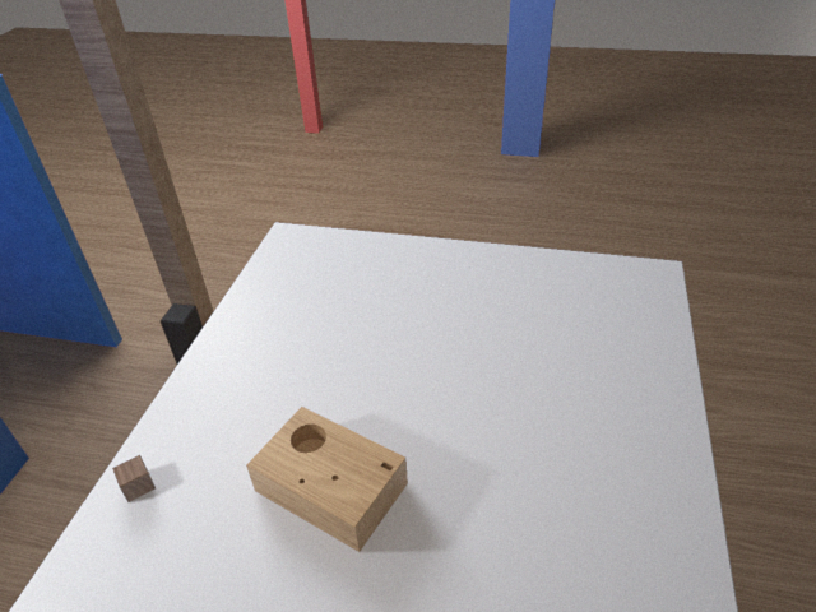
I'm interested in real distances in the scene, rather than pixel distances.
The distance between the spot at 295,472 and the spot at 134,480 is 22.3 cm.
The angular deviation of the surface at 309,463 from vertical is 90 deg.
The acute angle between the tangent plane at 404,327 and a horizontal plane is 0 deg.
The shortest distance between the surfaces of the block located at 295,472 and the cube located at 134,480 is 13.9 cm.
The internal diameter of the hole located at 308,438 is 4.9 cm.
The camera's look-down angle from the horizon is 41 deg.
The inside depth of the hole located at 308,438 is 3.4 cm.
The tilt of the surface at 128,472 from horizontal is 0 deg.
